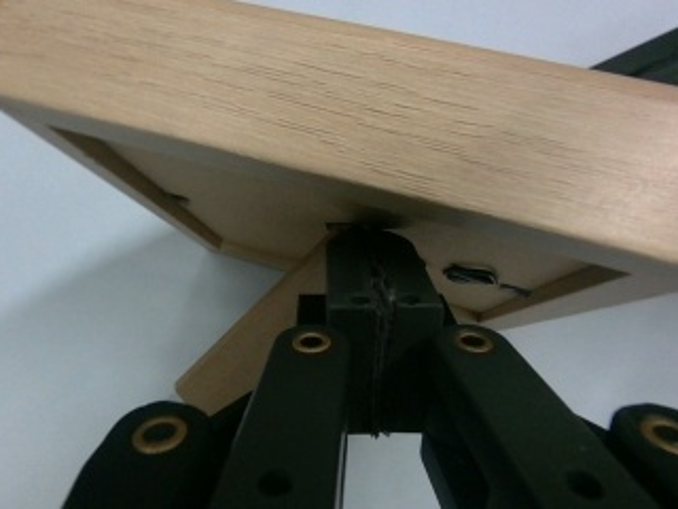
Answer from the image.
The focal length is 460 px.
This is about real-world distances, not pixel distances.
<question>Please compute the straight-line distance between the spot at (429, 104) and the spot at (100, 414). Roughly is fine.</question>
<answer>around 0.14m</answer>
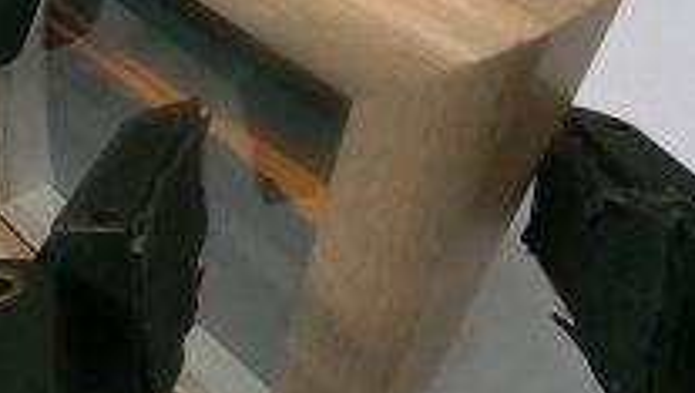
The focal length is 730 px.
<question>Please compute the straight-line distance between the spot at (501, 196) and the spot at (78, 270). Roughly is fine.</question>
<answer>around 0.04m</answer>
